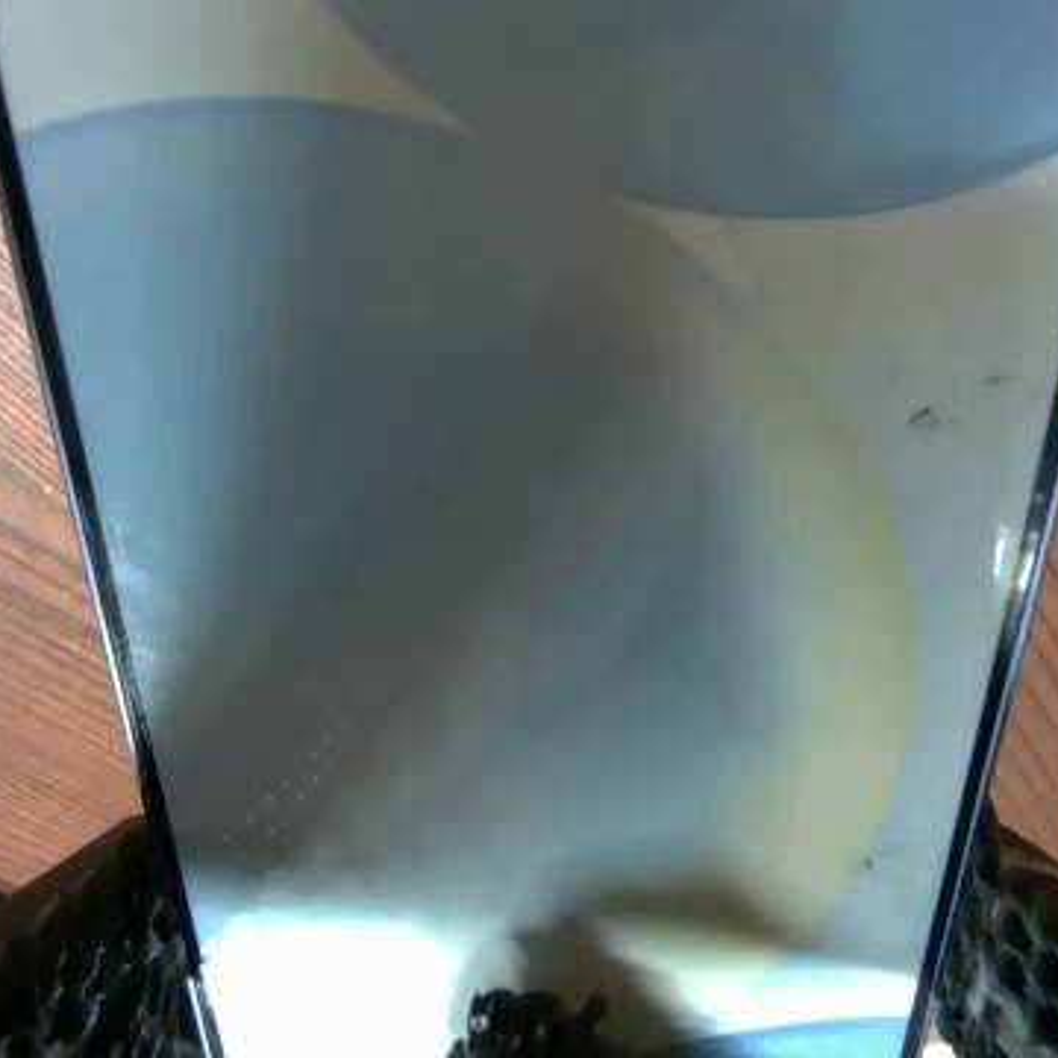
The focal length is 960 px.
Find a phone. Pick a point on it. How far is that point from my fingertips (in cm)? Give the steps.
Where the fingertips would meet: at (569, 868), depth ≈ 9.5 cm
Phone: at (565, 304), depth ≈ 6.6 cm
Forward = object depth - fingertip depth = 6.6 - 9.5 = -2.9 cm
Right of the fingertips ≈ 0.0 cm
Down from the fingertips ≈ -4.9 cm
Total distance = √(forward² + right² + down²) = √((-2.9)² + 0.0² + (-4.9)²) = 5.7 cm
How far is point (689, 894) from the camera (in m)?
0.087
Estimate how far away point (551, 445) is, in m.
0.071
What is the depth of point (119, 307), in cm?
6.7
